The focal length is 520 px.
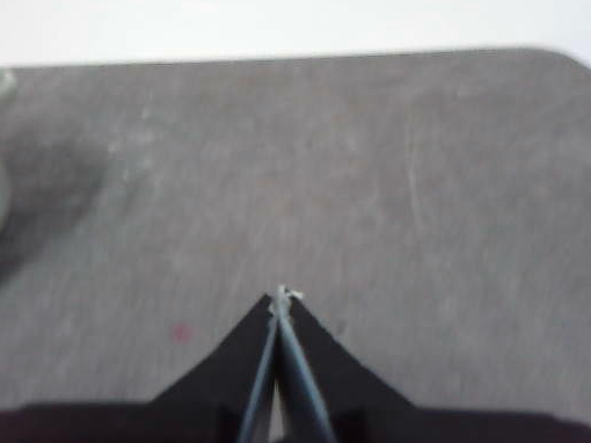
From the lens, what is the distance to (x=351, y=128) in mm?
516

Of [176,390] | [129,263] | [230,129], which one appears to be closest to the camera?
[176,390]

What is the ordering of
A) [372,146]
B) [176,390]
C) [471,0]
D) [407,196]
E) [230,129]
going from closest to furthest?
[176,390], [407,196], [372,146], [230,129], [471,0]

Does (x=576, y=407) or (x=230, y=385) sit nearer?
(x=230, y=385)

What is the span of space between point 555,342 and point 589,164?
0.222 meters

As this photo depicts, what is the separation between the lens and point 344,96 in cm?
58.7

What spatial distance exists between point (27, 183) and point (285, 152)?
22.2cm

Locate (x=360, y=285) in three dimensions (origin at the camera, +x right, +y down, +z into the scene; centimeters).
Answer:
(4.0, 4.0, 32.4)

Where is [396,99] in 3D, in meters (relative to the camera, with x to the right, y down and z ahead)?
(0.113, -0.136, 0.580)

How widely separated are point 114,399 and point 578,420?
219 millimetres

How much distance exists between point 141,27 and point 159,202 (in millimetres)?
383

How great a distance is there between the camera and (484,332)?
29.2cm

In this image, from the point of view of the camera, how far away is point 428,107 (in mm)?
558

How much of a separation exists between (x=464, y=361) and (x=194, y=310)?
152 millimetres

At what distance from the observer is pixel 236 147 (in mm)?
486

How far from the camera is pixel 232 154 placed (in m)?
0.475

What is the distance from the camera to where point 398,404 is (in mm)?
82

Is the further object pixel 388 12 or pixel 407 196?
pixel 388 12

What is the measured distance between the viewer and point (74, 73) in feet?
2.212

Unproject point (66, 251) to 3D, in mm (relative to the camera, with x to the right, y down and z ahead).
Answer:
(-156, 20, 356)

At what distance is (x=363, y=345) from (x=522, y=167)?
9.72 inches

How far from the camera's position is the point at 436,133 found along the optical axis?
1.647 ft

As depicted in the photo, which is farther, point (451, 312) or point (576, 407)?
point (451, 312)
